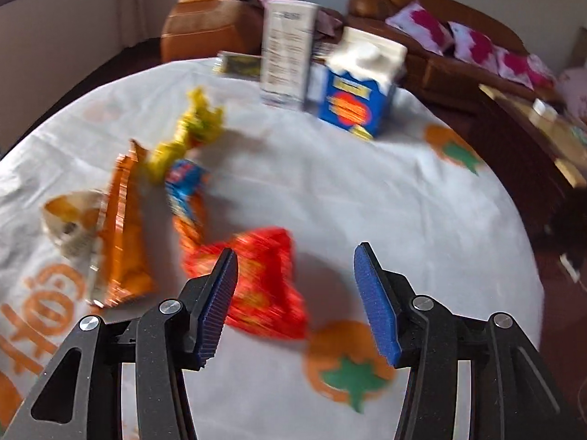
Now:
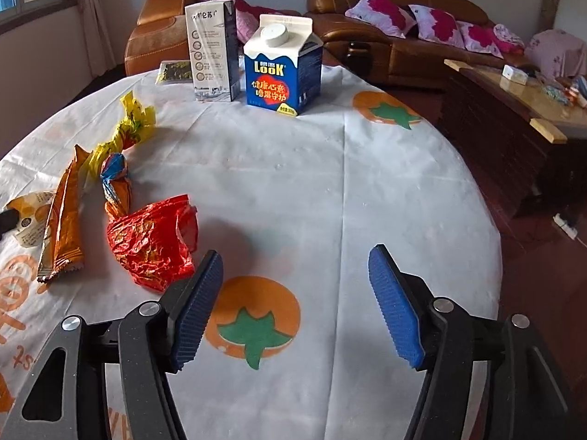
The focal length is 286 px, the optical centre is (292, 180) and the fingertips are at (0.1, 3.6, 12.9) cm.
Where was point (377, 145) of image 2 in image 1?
[450, 188]
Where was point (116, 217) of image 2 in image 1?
[194, 242]
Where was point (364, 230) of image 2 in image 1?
[445, 278]
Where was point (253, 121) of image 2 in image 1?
[329, 140]
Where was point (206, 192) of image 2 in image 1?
[293, 221]
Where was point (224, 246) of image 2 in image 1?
[319, 287]
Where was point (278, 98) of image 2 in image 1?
[355, 119]
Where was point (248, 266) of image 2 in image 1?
[345, 310]
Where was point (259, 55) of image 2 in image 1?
[344, 71]
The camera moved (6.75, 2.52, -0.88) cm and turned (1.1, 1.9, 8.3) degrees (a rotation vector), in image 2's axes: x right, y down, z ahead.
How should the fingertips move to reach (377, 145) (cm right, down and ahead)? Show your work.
Same point in image 1: (450, 188)
Lens distortion: too large to triangulate
Estimated depth ≈ 27.5 cm
Right of the camera ≈ 8.5 cm
Down from the camera ≈ -3.4 cm
Offset = (right, down, depth) - fingertips = (8.5, -3.4, 27.5) - (0.1, 3.6, 12.9) = (8.4, -7.0, 14.6) cm
Between the fingers? no
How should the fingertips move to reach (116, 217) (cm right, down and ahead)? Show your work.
Same point in image 1: (194, 242)
Lens distortion: too large to triangulate
Estimated depth ≈ 18.1 cm
Right of the camera ≈ -13.1 cm
Down from the camera ≈ 2.8 cm
Offset = (right, down, depth) - fingertips = (-13.1, 2.8, 18.1) - (0.1, 3.6, 12.9) = (-13.2, -0.8, 5.2) cm
Between the fingers? no
